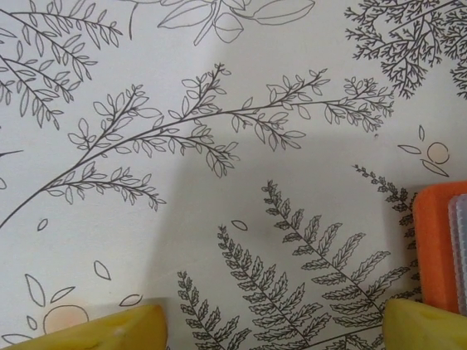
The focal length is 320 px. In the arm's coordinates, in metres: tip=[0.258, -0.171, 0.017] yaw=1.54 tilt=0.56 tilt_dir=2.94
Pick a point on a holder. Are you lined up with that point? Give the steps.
Holder: at (431, 249)
Going straight down, the gripper lands at: (272, 314)
Error right in the image ≈ 0.044 m
Error up in the image ≈ 0.019 m
Image right, in the arm's axes = (cos(yaw), sin(yaw)) = (cos(1.54), sin(1.54)) = (0.031, 1.000)
Image up, in the arm's axes = (-sin(yaw), cos(yaw)) = (-1.000, 0.031)
Move = error right × image right + error up × image up = 0.044 × (0.031, 1.000) + 0.019 × (-1.000, 0.031) = (-0.018, 0.045) m
New position = tip + move = (0.258, -0.171) + (-0.018, 0.045) = (0.240, -0.126) m
Distance to move = √((-0.018)² + 0.045²) = 0.048 m
Lined up (within 0.02 m)? 0.048 ≥ 0.02, so no
